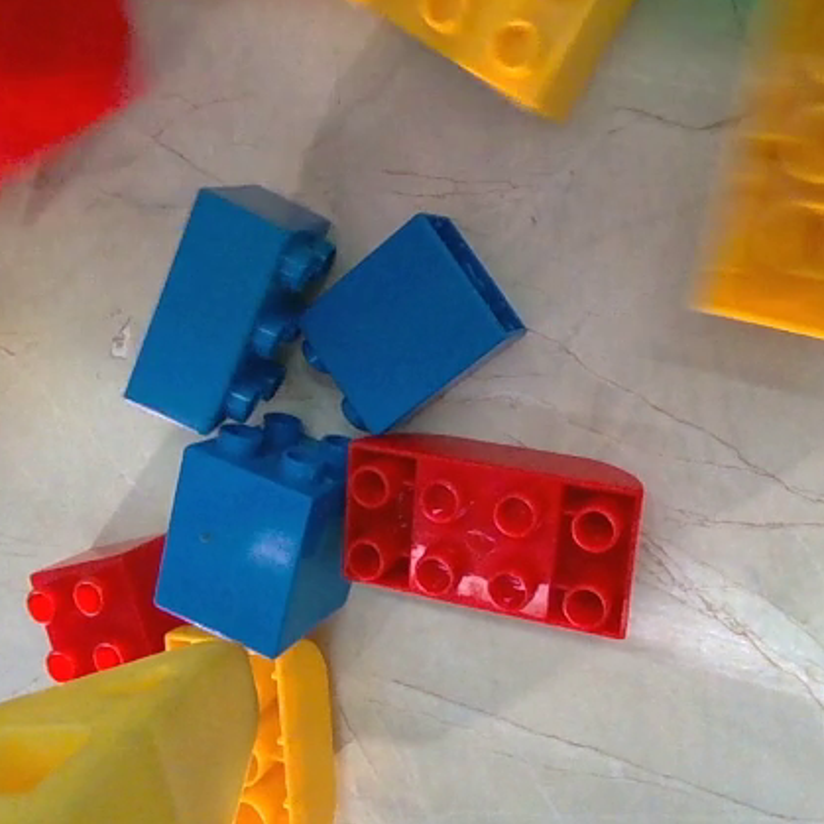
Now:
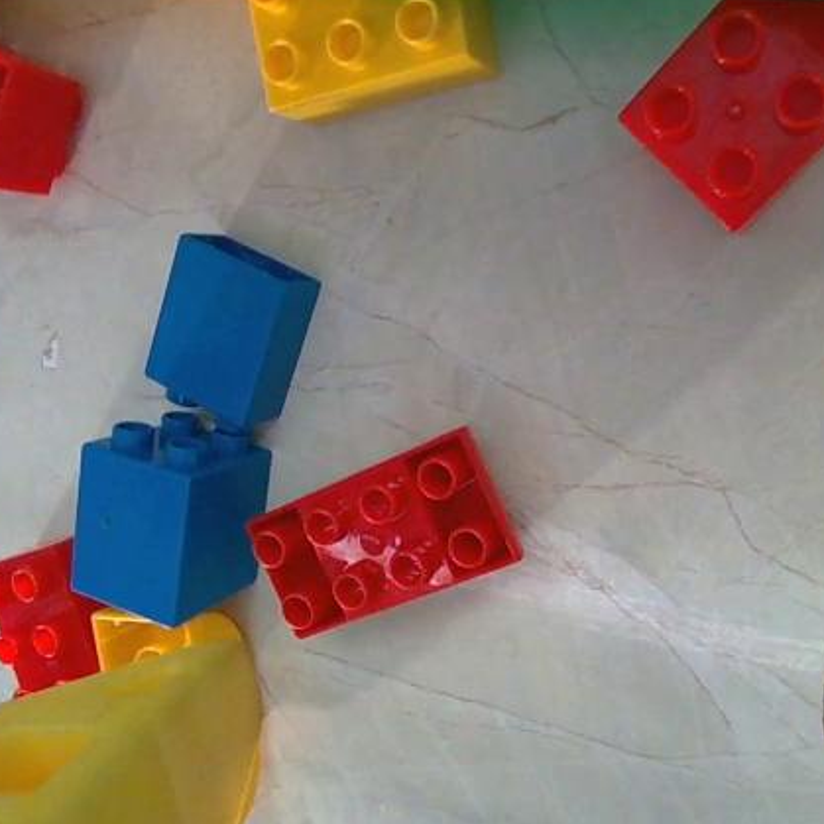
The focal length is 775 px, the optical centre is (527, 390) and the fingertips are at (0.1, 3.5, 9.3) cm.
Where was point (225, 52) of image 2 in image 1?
[353, 20]
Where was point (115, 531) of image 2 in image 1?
[214, 547]
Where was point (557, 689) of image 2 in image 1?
[684, 739]
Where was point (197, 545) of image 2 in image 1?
[306, 568]
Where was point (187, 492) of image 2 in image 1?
[306, 512]
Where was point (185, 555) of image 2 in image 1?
[294, 580]
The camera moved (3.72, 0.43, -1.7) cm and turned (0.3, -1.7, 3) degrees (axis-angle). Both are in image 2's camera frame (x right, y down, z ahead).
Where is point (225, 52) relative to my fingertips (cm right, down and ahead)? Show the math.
Same point in image 1: (353, 20)
Lens distortion: small
Without the rotation = (353, 20) rotated by (-0.3, 1.7, -3) degrees = (359, 36)
Disparity in x = 359 - 225 = 134 px
Pixels from centre = 359 - 527 = -168 px
Depth = (focal length * move right - pixels from centre * move ahead) / disparity = (775 * 3.72 - (-168) * (-1.7)) / 134 = (2883 - 285.6) / 134 = 2597.4 / 134 = 19.4 cm
Right of the camera = (x - centre x) * depth / focal length = (225 - 527) * 19.4 / 775 = -7.6 cm
Down from the camera = (y - centre y) * depth / focal length = (52 - 390) * 19.4 / 775 = -8.5 cm
Offset = (right, down, depth) - fingertips = (-7.6, -8.5, 19.4) - (0.1, 3.5, 9.3) = (-7.7, -12.0, 10.1) cm
Between the fingers? no
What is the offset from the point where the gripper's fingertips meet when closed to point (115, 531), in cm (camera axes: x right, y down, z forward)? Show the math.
Same point in image 1: (214, 547)
Lens distortion: small
Without the rotation = (214, 547) rotated by (-0.3, 1.7, -3) degrees = (249, 565)
Disparity in x = 249 - 115 = 134 px
Pixels from centre = 249 - 527 = -278 px
Depth = (focal length * move right - pixels from centre * move ahead) / disparity = (775 * 3.72 - (-278) * (-1.7)) / 134 = (2883 - 472.6) / 134 = 2410.4 / 134 = 18.0 cm
Right of the camera = (x - centre x) * depth / focal length = (115 - 527) * 18.0 / 775 = -9.6 cm
Down from the camera = (y - centre y) * depth / focal length = (531 - 390) * 18.0 / 775 = 3.3 cm
Offset = (right, down, depth) - fingertips = (-9.6, 3.3, 18.0) - (0.1, 3.5, 9.3) = (-9.7, -0.2, 8.7) cm
Between the fingers? no
